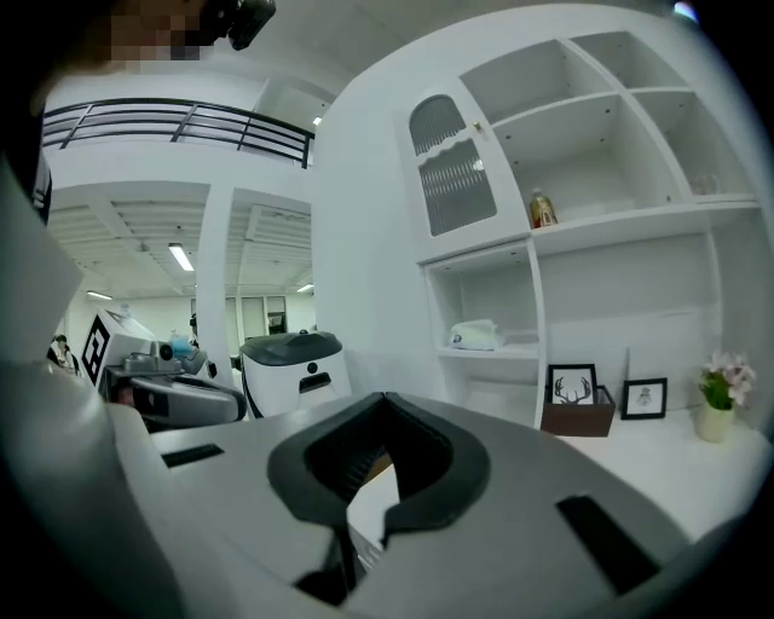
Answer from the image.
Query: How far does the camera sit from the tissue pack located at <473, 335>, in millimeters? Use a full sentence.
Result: The distance from the camera to the tissue pack located at <473, 335> is 435 mm.
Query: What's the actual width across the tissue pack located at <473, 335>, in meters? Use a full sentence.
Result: The tissue pack located at <473, 335> is roughly 0.077 m across.
